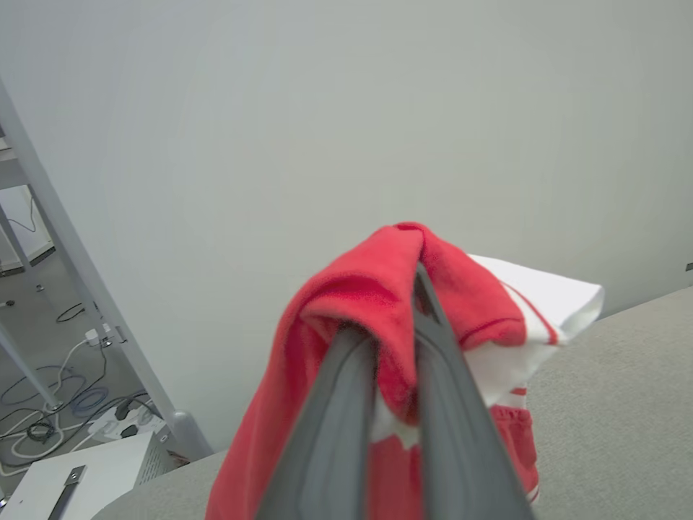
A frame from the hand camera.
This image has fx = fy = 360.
The scene depth at point column 649, row 463 is thirty-two centimetres.
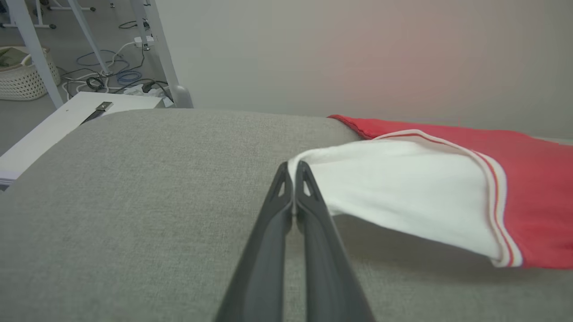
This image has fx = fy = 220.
The scene depth at point column 189, row 130 is twenty-seven centimetres.
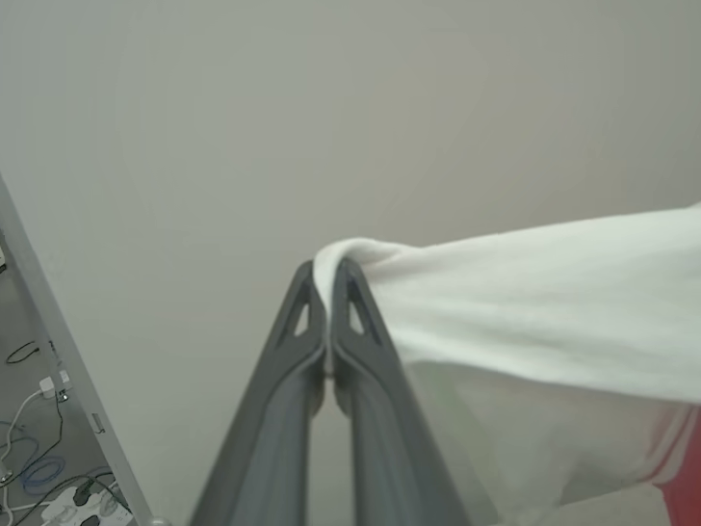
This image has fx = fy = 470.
The scene depth at point column 458, row 320 is twelve centimetres.
